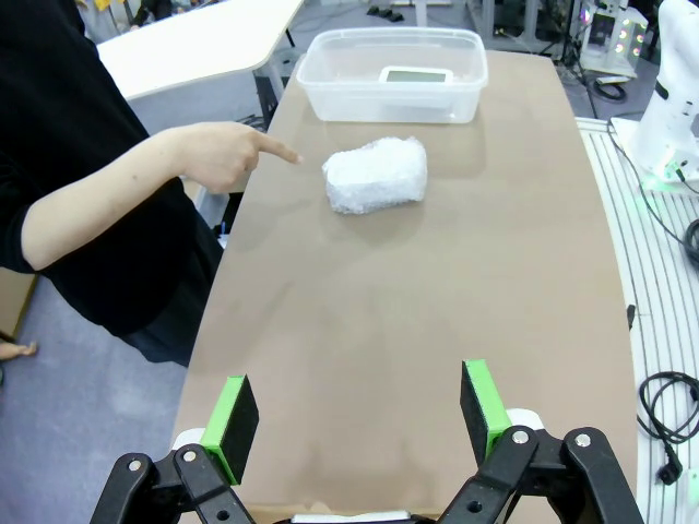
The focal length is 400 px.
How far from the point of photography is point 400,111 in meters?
0.655

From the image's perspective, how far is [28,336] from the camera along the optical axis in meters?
1.706

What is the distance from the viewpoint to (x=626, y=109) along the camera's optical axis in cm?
187.7

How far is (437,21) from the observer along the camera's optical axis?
2628 millimetres

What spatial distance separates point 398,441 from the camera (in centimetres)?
42.7

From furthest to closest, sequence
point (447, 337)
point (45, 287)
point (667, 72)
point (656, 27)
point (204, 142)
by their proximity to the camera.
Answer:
point (656, 27) > point (45, 287) > point (667, 72) > point (447, 337) > point (204, 142)

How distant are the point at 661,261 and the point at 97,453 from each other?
2.055 m

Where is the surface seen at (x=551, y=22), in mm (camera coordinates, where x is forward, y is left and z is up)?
(2056, -1318, 1644)

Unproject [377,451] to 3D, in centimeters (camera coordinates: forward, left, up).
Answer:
(42.4, -2.8, -21.0)

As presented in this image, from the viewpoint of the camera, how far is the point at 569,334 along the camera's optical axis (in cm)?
45.9

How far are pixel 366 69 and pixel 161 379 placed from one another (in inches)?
56.44

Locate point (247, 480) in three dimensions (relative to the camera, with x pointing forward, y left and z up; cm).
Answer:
(42.2, 12.8, -25.7)

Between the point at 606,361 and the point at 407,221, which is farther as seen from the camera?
the point at 407,221

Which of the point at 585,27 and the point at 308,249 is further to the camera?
the point at 585,27

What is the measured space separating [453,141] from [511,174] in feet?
0.386

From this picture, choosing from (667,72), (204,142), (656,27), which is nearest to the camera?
(204,142)

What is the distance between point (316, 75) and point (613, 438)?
0.762 meters

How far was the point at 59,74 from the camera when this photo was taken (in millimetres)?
383

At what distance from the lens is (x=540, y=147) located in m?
0.620

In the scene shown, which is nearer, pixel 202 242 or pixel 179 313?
pixel 179 313

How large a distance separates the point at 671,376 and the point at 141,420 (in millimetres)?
1761

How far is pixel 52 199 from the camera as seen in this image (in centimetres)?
37.8

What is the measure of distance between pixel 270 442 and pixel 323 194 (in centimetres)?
37.8
